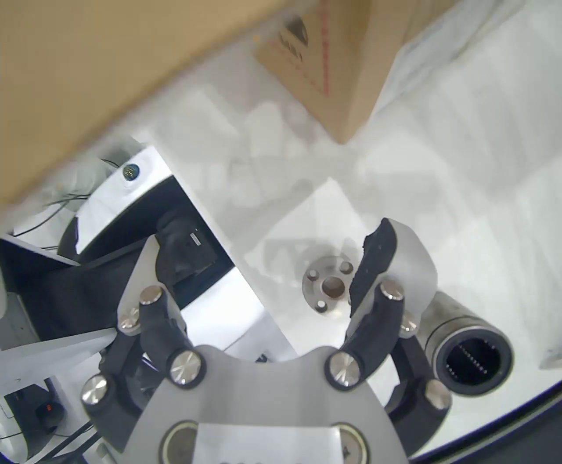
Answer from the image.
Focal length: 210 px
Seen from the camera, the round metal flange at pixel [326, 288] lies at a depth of 0.194 m.
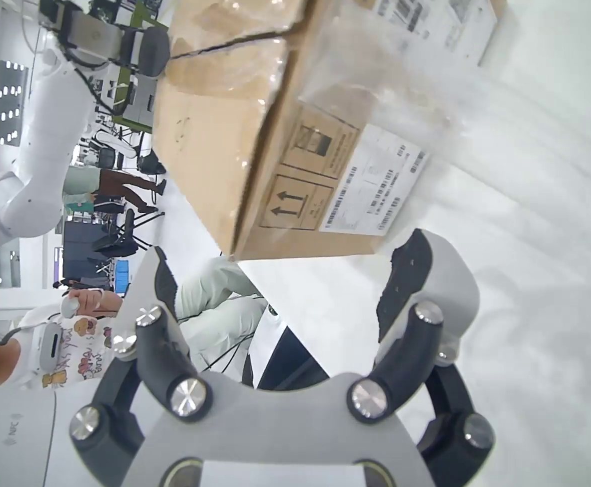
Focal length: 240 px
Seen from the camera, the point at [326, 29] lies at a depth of 0.100 m.
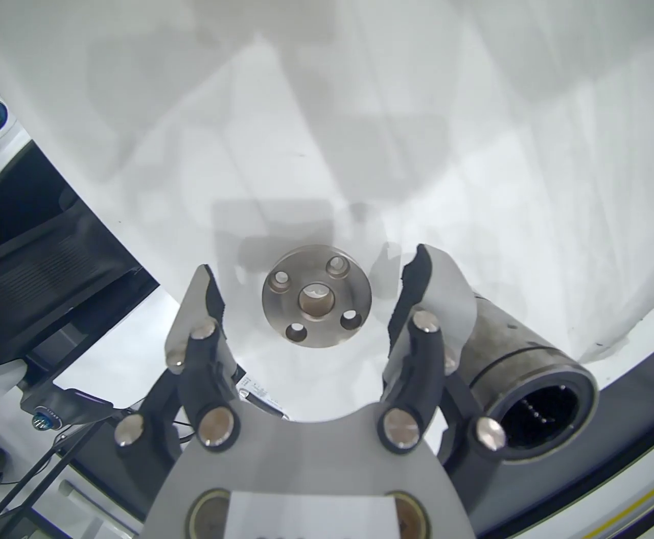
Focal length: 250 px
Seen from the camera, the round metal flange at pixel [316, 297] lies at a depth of 0.121 m.
